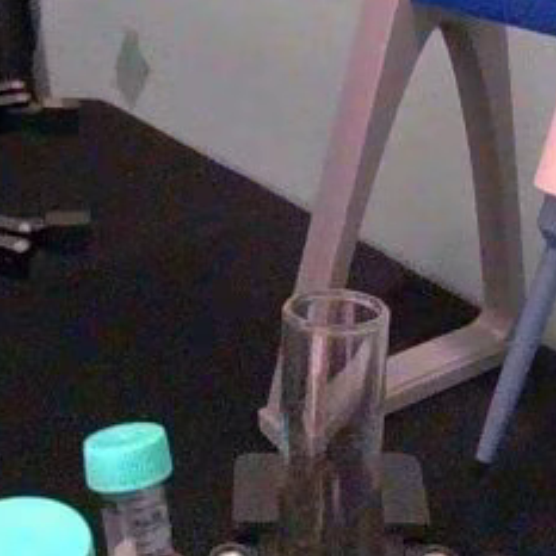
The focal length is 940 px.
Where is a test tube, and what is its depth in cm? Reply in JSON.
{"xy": [328, 316], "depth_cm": 14.6}
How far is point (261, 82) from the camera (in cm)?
70.7
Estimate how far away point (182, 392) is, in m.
0.47
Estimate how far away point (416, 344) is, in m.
0.52
